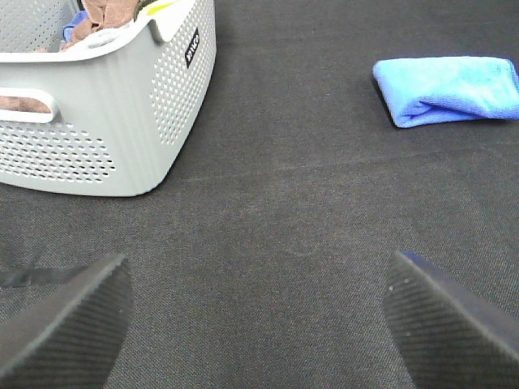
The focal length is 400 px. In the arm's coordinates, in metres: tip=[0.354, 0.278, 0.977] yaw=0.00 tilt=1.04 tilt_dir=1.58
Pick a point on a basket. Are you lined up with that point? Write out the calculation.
Basket: at (105, 121)
Going straight down, the gripper lands: below the picture
Error right in the picture ≈ -0.135 m
Error up in the picture ≈ 0.213 m
Picture right, in the arm's axes = (cos(yaw), sin(yaw)) = (cos(0.00), sin(0.00)) = (1.000, 0.000)
Picture up, in the arm's axes = (-sin(yaw), cos(yaw)) = (0.000, 1.000)
Move = error right * picture right + error up * picture up = -0.135 * (1.000, 0.000) + 0.213 * (0.000, 1.000) = (-0.135, 0.213) m
Goal = tip + move = (0.354, 0.278) + (-0.135, 0.213) = (0.219, 0.491) m
Length of the move = sqrt((-0.135)^2 + 0.213^2) = 0.252 m
Lined up (within 0.02 m)? 0.252 >= 0.02, so no
